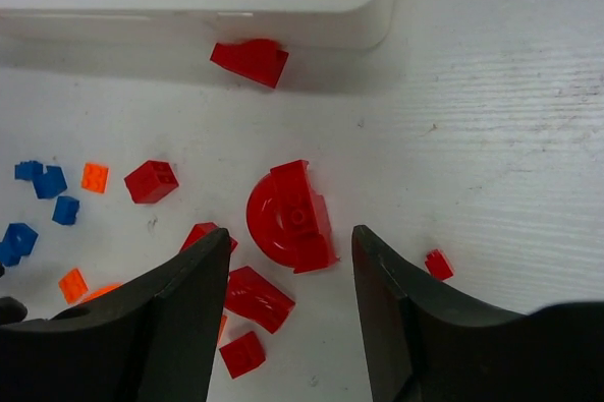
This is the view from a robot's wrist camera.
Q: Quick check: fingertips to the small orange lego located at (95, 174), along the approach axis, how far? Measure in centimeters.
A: roughly 7.6cm
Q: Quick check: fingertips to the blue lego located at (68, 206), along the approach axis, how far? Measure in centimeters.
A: roughly 6.3cm
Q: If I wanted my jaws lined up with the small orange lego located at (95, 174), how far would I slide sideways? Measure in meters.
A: left by 0.119m
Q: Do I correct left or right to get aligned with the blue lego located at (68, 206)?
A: left
